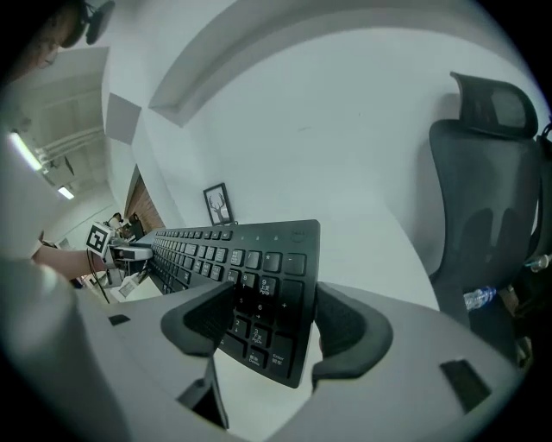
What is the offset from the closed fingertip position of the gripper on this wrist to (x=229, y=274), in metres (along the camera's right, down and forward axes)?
(-0.035, -0.001, 0.006)

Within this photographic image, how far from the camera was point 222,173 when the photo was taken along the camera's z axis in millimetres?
575

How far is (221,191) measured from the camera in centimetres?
60.7

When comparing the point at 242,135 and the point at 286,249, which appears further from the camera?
the point at 242,135

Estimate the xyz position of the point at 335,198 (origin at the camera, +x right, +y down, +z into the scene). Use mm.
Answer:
(208, -72, 428)

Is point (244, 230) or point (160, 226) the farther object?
point (160, 226)

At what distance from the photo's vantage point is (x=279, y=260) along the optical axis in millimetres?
103

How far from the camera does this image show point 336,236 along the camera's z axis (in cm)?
36.3

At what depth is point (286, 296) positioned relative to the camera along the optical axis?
0.309 ft

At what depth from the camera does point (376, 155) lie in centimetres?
31.3

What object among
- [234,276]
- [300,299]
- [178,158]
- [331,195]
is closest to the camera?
[300,299]

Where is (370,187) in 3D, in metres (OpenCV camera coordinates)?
(0.308, -0.101, 0.363)

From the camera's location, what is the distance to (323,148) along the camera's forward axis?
1.208 ft

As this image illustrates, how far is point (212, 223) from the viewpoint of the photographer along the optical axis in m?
0.679

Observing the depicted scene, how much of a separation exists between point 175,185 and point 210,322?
2.211 ft

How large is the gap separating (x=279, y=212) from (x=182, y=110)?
734 mm

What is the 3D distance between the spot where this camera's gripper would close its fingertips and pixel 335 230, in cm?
32.1

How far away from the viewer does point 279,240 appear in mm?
108

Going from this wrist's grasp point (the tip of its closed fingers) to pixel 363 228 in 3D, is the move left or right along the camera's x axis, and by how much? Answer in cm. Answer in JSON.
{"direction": "right", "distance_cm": 25.2}

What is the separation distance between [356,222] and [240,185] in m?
0.478

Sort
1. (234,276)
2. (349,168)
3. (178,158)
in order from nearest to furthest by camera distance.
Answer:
(234,276)
(349,168)
(178,158)

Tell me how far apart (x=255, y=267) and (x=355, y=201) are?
427 millimetres

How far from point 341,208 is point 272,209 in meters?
0.271

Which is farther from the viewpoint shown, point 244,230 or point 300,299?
point 244,230

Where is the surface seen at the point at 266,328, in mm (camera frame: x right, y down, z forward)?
(-8, 89, 88)

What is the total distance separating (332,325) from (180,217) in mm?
720

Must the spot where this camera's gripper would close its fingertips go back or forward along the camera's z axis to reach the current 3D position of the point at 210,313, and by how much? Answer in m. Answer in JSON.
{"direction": "back", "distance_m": 0.035}
